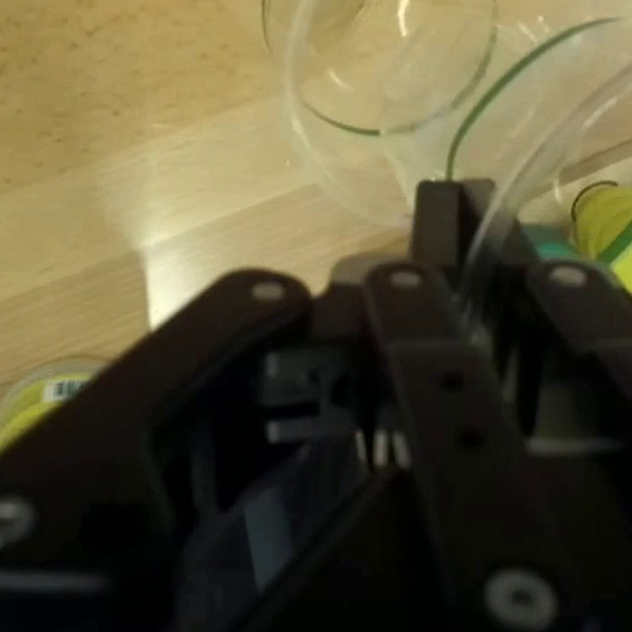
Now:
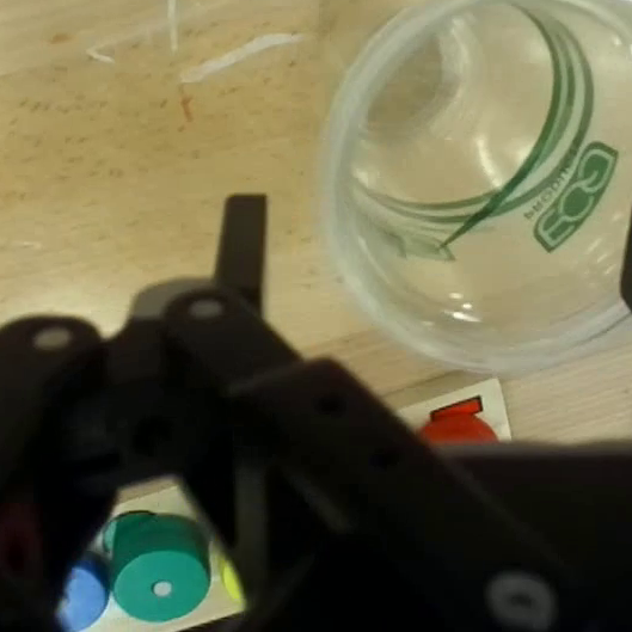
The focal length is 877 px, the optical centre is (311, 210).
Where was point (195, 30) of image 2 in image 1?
out of view
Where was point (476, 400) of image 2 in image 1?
out of view
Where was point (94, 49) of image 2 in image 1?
out of view
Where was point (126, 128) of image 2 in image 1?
out of view
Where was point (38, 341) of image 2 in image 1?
on the gripper
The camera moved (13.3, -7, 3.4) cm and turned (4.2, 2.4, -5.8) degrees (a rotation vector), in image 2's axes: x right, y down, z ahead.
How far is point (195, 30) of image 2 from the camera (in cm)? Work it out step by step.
Same point in image 1: out of view, so can't triangulate
Depth by eye ≈ 27.8 cm
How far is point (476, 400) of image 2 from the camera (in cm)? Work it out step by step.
Same point in image 1: out of view, so can't triangulate
Depth by eye ≈ 34.4 cm
